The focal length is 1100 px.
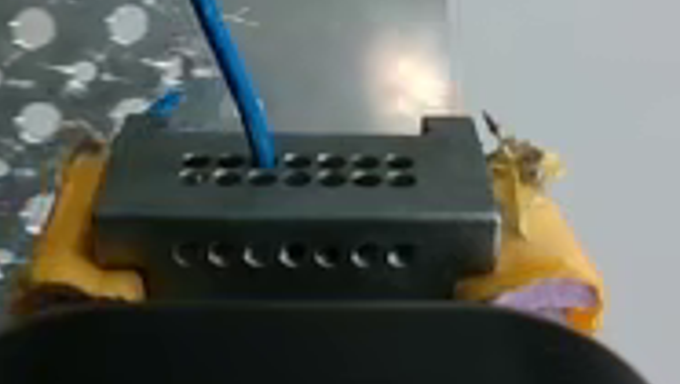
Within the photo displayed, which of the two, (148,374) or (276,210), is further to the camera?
(276,210)

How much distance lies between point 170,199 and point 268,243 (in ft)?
0.04

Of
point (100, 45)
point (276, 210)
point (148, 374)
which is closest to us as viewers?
point (148, 374)

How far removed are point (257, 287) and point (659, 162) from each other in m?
0.20

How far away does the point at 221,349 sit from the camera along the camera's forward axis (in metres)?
0.09

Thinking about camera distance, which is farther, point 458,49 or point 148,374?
point 458,49

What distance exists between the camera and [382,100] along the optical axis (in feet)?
0.87

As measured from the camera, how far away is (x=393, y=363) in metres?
0.09

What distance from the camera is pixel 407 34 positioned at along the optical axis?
0.26 metres

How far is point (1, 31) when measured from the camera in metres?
0.23

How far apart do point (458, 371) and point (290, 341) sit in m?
0.01

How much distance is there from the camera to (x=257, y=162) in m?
0.12

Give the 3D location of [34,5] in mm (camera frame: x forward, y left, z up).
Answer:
(236, 66, 41)

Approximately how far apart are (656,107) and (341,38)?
3.49 inches

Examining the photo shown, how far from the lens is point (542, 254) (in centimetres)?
12.2

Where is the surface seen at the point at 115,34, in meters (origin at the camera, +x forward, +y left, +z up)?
(0.244, 0.050, 0.035)

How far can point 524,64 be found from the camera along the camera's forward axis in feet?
0.92

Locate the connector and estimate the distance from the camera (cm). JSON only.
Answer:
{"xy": [290, 202], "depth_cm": 12.0}
